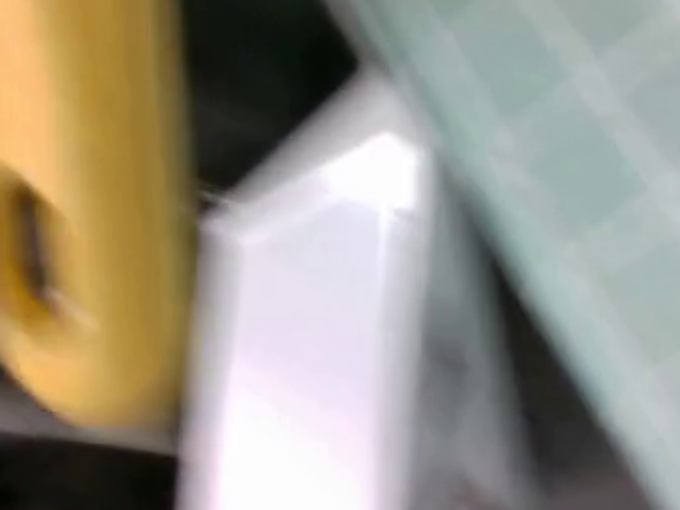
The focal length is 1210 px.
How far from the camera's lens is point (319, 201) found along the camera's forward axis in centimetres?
46.4

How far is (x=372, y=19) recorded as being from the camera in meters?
0.497

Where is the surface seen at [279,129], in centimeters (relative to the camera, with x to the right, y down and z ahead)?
(-2.2, -4.6, 44.6)

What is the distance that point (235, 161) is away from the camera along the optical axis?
1.487 ft

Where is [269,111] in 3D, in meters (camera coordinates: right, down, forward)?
(-0.025, -0.051, 0.435)

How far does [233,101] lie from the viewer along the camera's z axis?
16.54 inches

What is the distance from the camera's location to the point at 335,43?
1.478ft

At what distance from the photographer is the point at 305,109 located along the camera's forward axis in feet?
1.476

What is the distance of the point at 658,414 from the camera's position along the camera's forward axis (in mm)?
391

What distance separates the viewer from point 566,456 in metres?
0.436

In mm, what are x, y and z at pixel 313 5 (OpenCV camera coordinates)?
(-9, -90, 439)

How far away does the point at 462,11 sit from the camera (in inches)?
18.67
